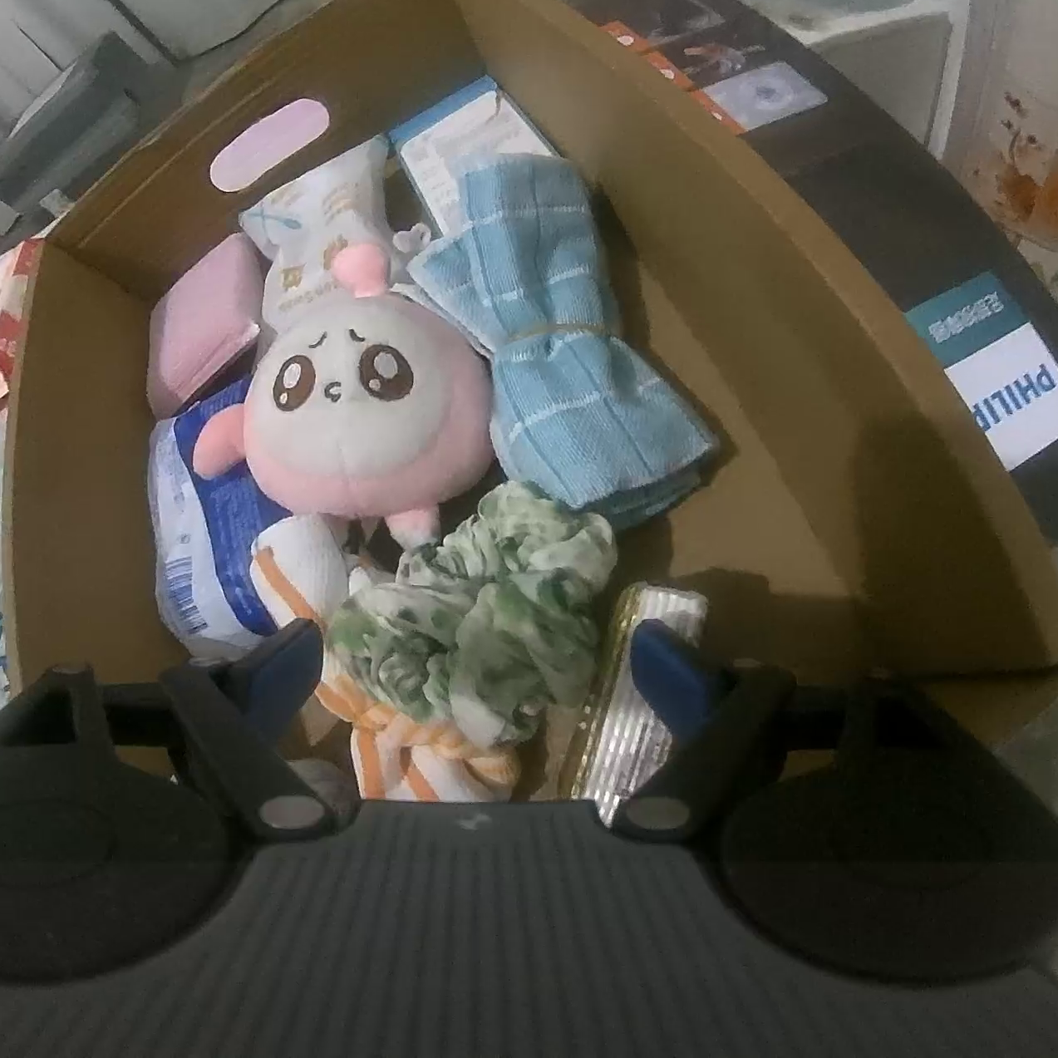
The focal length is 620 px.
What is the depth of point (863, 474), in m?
0.14
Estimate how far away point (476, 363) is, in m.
0.22
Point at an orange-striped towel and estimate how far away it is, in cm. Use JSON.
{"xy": [301, 572], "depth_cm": 21.4}
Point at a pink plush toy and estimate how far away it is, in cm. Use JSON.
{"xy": [361, 414], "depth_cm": 20.7}
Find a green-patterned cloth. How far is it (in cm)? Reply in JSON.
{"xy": [481, 632], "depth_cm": 17.6}
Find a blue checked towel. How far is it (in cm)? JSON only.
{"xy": [588, 425], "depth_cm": 19.4}
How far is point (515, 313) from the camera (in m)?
0.22
